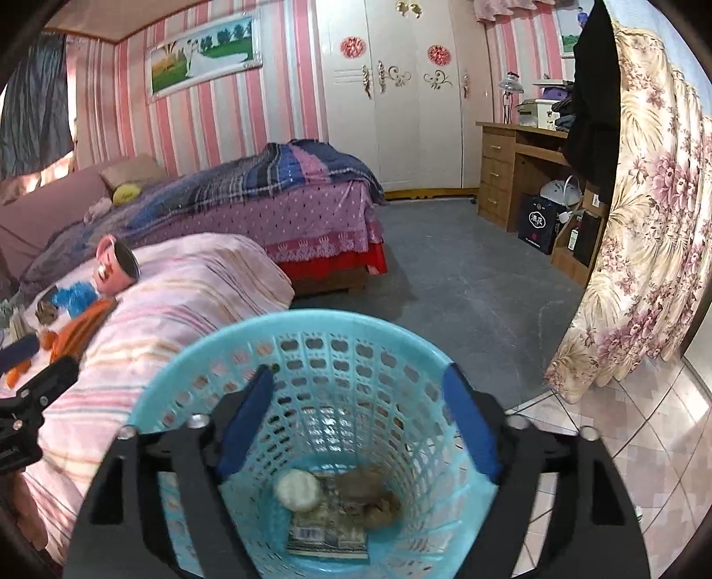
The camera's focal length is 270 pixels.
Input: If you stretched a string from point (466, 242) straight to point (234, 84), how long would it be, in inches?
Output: 103.0 in.
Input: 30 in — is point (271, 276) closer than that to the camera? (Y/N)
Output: Y.
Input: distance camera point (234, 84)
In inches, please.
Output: 77.0 in.
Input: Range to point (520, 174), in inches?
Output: 55.6 in.
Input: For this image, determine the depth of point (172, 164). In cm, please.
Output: 223.5 cm.
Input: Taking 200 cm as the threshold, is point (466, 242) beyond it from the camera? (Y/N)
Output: N.
